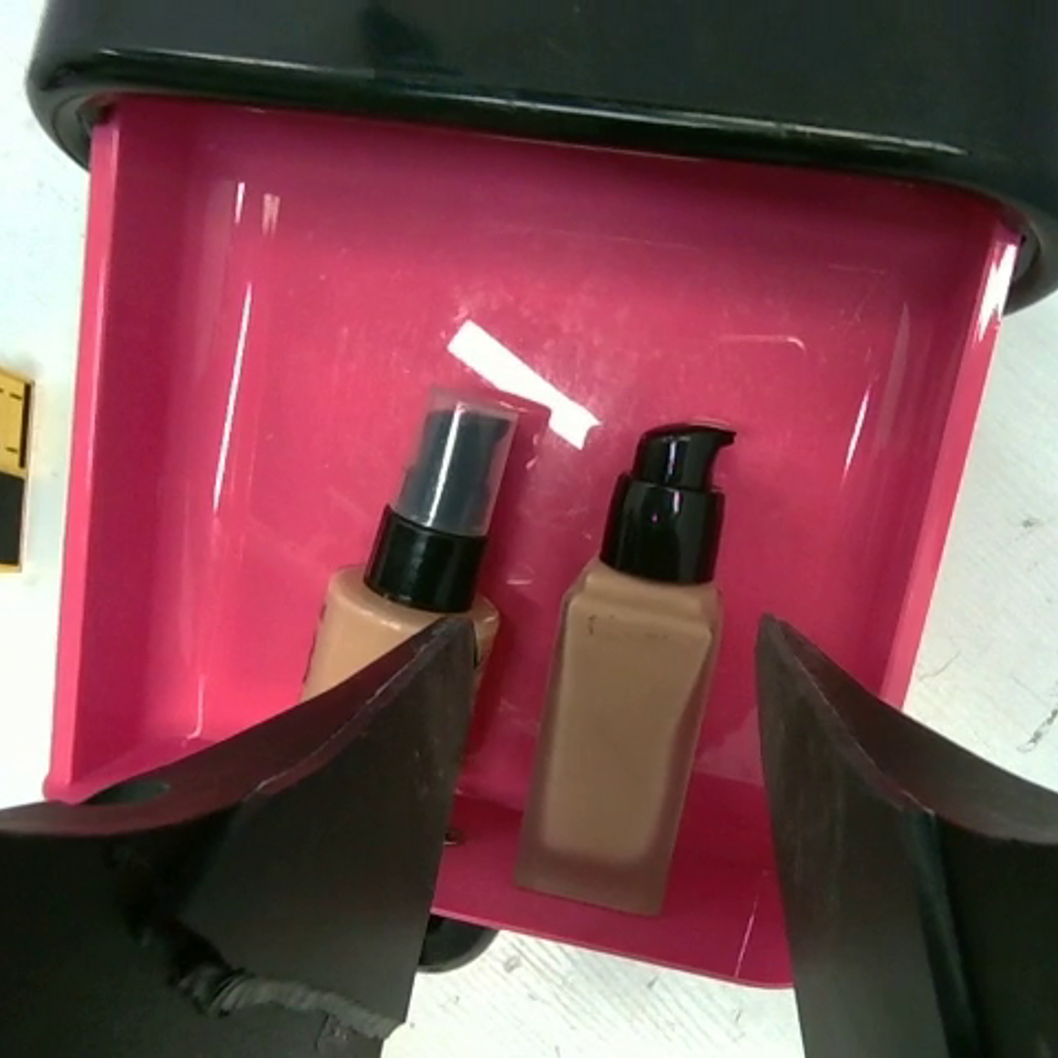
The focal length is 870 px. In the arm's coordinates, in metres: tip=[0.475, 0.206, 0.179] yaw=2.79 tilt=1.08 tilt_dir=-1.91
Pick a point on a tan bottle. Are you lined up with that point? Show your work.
Tan bottle: pixel (640, 622)
Spot straight below the gripper: (619, 645)
Offset right in the image ≈ 0.004 m
Offset up in the image ≈ 0.004 m
Image right, in the arm's axes = (cos(yaw), sin(yaw)) = (cos(2.79), sin(2.79)) = (-0.939, 0.344)
Image up, in the arm's axes = (-sin(yaw), cos(yaw)) = (-0.344, -0.939)
Move = offset right * image right + offset up * image up = 0.004 * (-0.939, 0.344) + 0.004 * (-0.344, -0.939) = (-0.005, -0.002) m
Goal = tip + move = (0.475, 0.206) + (-0.005, -0.002) = (0.470, 0.204) m
Distance to move = sqrt((-0.005)^2 + (-0.002)^2) = 0.005 m
Lined up (within 0.02 m)? 0.005 < 0.02, so yes
